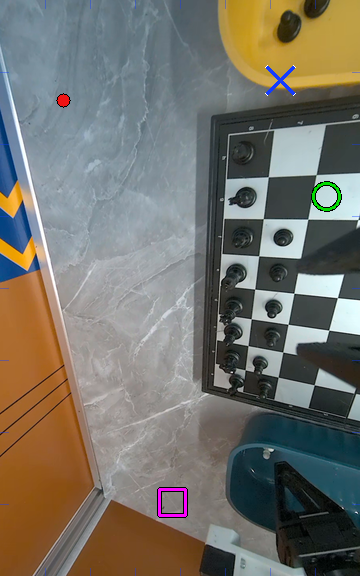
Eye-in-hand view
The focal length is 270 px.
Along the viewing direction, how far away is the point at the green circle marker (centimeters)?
24 cm
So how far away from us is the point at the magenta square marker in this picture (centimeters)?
52 cm
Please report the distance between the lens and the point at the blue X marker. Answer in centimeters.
19 cm
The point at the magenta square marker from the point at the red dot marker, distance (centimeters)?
70 cm
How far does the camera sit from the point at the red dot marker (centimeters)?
32 cm
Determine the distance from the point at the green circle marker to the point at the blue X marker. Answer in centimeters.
10 cm
